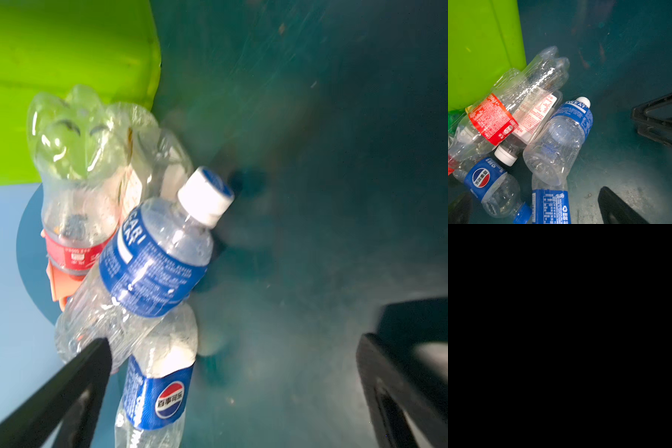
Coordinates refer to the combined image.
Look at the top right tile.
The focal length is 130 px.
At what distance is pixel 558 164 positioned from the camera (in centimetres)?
14.1

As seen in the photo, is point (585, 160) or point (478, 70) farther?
point (585, 160)

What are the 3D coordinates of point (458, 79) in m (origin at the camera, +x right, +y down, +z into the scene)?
(-0.173, -0.053, 0.186)

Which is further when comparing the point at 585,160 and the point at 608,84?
the point at 608,84

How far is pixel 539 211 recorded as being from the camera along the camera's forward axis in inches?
6.11

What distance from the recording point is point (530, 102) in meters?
0.175

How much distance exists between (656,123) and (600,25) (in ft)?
0.977

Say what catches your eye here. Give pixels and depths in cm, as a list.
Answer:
- blue-labelled bottle (549, 205): 15.9 cm
- red-labelled bottle (493, 118): 14.5 cm

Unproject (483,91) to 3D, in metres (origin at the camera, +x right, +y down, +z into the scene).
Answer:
(-0.163, -0.041, 0.241)

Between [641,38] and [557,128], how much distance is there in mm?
323

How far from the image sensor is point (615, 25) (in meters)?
0.372

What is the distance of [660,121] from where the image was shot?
165 mm

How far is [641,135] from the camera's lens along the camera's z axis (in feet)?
0.888

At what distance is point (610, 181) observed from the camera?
23.7cm

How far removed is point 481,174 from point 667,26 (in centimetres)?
50.0

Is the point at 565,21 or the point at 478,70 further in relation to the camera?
the point at 565,21

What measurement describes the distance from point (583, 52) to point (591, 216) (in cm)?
32.1

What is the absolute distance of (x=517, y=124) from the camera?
17.0 centimetres
